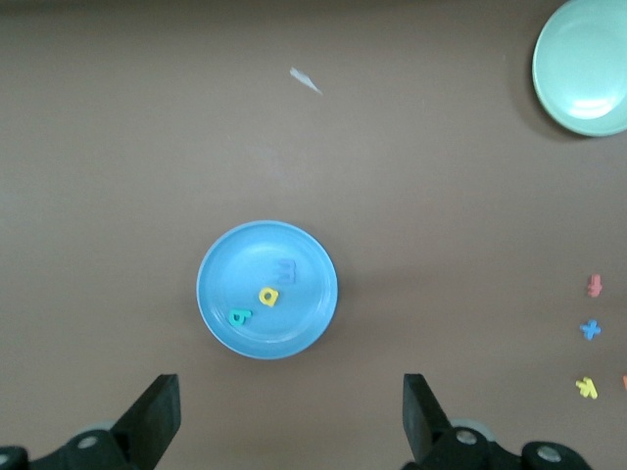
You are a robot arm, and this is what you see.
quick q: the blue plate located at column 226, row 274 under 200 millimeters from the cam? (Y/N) N
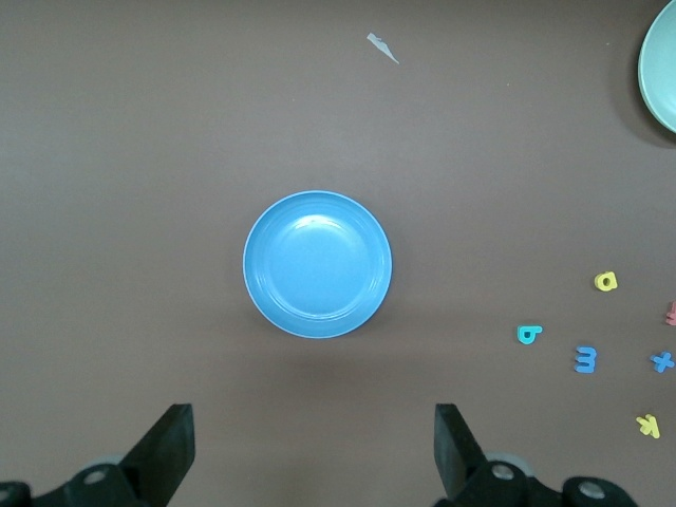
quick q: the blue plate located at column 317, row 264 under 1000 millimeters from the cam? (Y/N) Y
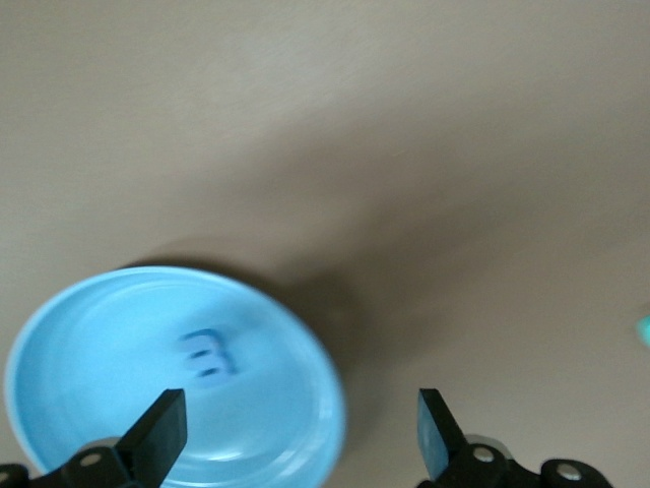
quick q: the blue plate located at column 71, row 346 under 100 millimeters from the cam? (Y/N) N
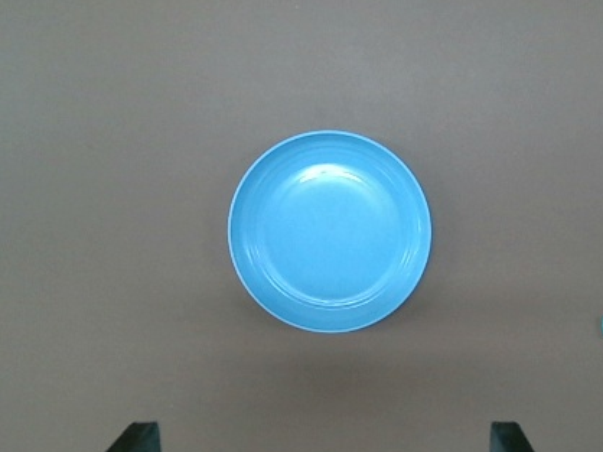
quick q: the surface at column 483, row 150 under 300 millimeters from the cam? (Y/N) N
